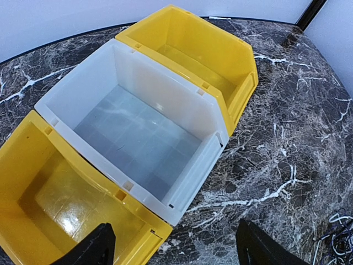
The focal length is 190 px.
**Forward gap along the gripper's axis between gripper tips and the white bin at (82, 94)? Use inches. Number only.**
5.5

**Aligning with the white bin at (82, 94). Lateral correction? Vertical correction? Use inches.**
4.2 left and 1.8 up

